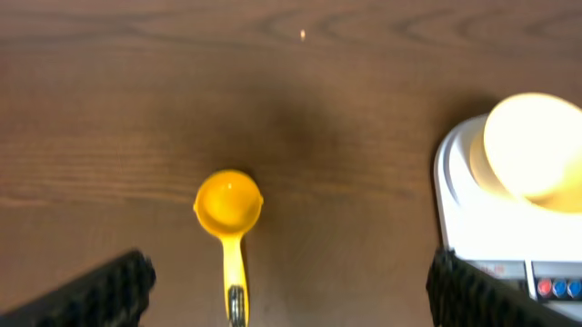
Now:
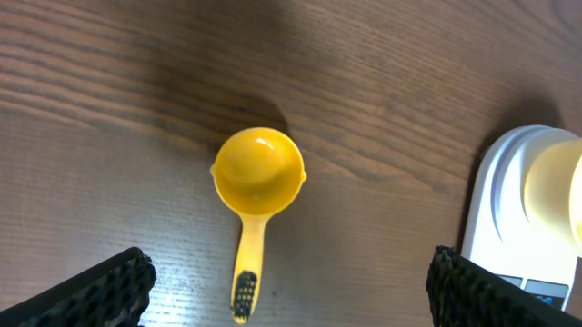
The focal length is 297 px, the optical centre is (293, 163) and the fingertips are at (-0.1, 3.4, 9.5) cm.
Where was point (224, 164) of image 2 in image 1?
[202, 202]
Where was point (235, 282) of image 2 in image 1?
[226, 296]
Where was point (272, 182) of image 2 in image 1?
[239, 208]
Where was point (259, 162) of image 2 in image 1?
[227, 196]
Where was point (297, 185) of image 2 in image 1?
[258, 207]
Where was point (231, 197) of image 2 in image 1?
[211, 225]
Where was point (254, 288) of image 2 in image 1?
[243, 300]
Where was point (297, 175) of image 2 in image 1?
[257, 200]
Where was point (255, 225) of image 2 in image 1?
[232, 244]
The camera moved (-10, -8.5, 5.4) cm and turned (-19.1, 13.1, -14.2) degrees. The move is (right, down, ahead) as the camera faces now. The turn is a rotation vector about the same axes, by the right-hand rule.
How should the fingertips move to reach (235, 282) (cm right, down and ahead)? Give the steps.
Same point in image 1: (226, 296)
Lens distortion: small
With the camera's turn undone = (226, 296) rotated by (19.1, -13.1, 14.2) degrees = (138, 168)
Parallax in y = 168 − 282 = -114 px
Pixels from centre = 168 − 163 = 5 px
Depth = (focal length × move down − pixels from centre × move ahead) ÷ parallax = (297 × (-8.5) − 5 × 5.4) ÷ (-114) = (-2524.5 − 27) ÷ (-114) = -2551.5 ÷ (-114) = 22.4 cm
Right of the camera = (x − centre x) × depth ÷ focal length = (235 − 293) × 22.4 ÷ 297 = -4.4 cm
Down from the camera = (y − centre y) × depth ÷ focal length = (282 − 163) × 22.4 ÷ 297 = 9.0 cm
From the fingertips = (right, down, depth) − fingertips = (-4.4, 9.0, 22.4) − (-0.1, 3.4, 9.5) = (-4.3, 5.6, 12.9) cm
Is that point where the fingertips would close? no
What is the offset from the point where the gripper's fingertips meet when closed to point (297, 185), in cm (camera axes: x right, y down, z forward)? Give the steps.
Same point in image 1: (258, 207)
Lens distortion: small
With the camera's turn undone = (258, 207) rotated by (19.1, -13.1, 14.2) degrees = (187, 88)
Parallax in x = 187 − 297 = -110 px
Pixels from centre = 187 − 293 = -106 px
Depth = (focal length × move right − pixels from centre × move ahead) ÷ parallax = (297 × (-10) − (-106) × 5.4) ÷ (-110) = (-2970 − (-572.4)) ÷ (-110) = -2397.6 ÷ (-110) = 21.8 cm
Right of the camera = (x − centre x) × depth ÷ focal length = (297 − 293) × 21.8 ÷ 297 = 0.3 cm
Down from the camera = (y − centre y) × depth ÷ focal length = (185 − 163) × 21.8 ÷ 297 = 1.6 cm
From the fingertips = (right, down, depth) − fingertips = (0.3, 1.6, 21.8) − (-0.1, 3.4, 9.5) = (0.4, -1.8, 12.3) cm
Is that point where the fingertips would close? no
